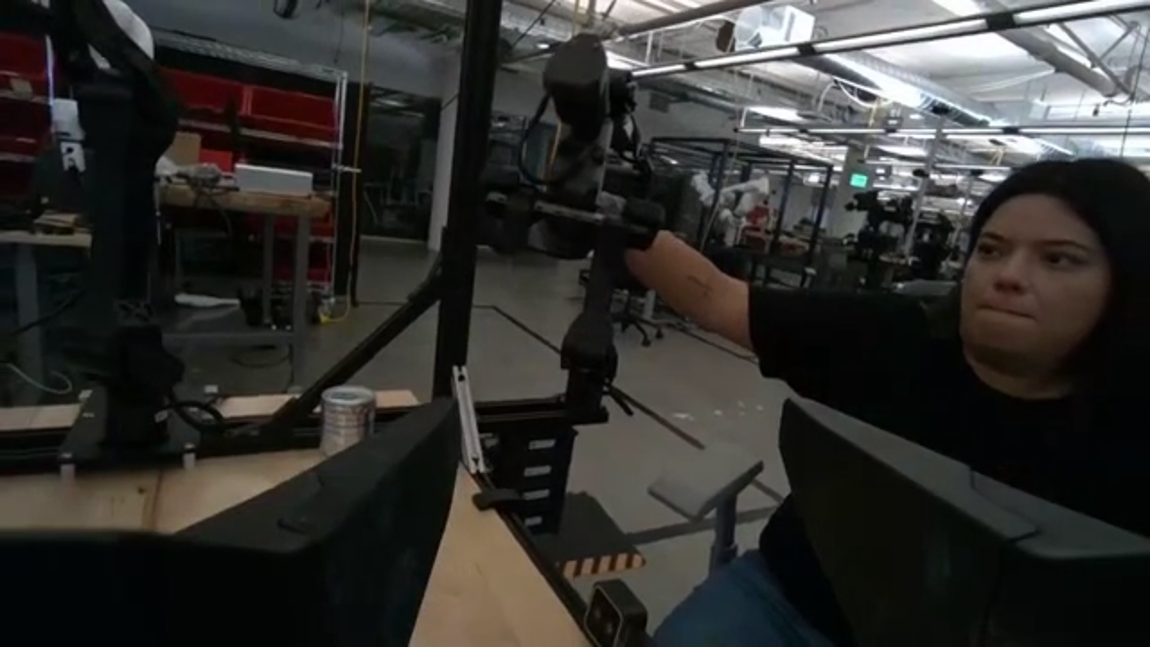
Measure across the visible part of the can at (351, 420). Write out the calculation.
Physical size ≈ 4.8 cm
Opposite edges: (323, 419), (373, 421)
Size in the image = √((373 - 323)² + (421 - 419)²) = 50 px
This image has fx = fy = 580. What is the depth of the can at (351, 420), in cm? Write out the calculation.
Depth = focal length × physical size / size in the image = 580 × 4.8 / 50 = 55.7 cm
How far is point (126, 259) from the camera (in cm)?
61.1
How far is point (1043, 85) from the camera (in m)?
4.611
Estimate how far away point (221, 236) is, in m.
3.294
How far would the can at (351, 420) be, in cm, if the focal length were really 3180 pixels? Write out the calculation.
Depth = focal length × physical size / size in the image = 3180 × 4.8 / 50 = 305.3 cm
